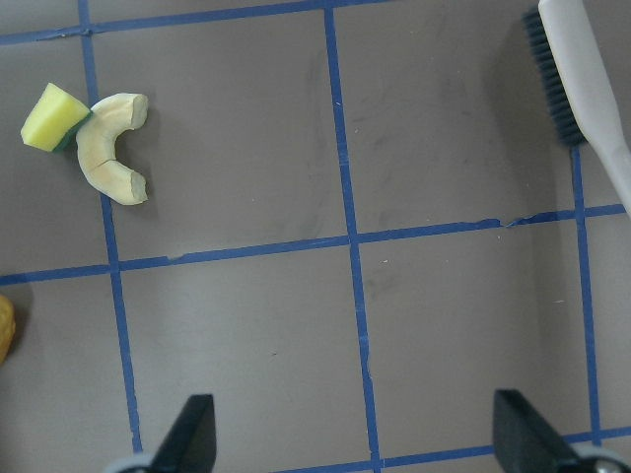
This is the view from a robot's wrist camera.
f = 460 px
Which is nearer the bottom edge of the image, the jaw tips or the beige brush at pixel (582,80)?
The jaw tips.
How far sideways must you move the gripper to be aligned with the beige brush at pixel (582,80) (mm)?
Right: 227mm.
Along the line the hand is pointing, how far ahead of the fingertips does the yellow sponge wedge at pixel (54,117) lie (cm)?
About 26.4cm.
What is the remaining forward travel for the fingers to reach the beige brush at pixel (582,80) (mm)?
About 267mm.
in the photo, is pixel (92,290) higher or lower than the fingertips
Higher.
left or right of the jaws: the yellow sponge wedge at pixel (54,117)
Left.
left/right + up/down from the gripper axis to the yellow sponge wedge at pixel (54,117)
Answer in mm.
Left: 250mm and up: 142mm.
